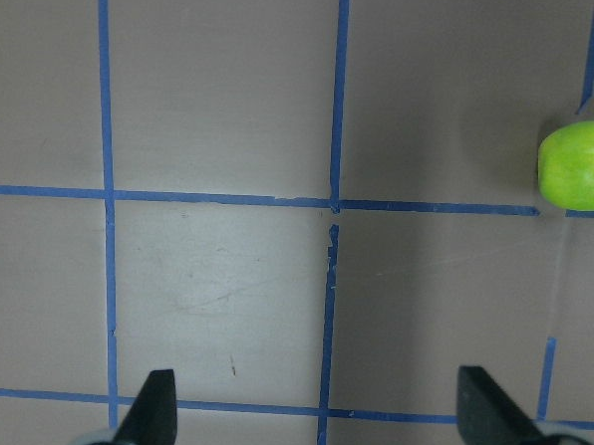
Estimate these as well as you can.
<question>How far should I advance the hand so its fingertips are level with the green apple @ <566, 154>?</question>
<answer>0.261m or so.</answer>
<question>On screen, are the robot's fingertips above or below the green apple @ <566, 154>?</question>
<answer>In the photo, the robot's fingertips are below the green apple @ <566, 154>.</answer>
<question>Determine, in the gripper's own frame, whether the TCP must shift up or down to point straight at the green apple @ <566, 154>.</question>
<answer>It's up in the gripper's frame.</answer>
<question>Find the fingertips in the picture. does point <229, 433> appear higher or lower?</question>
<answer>Point <229, 433> is lower in the picture.</answer>
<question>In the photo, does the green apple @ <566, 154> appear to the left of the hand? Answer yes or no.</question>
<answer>No.</answer>
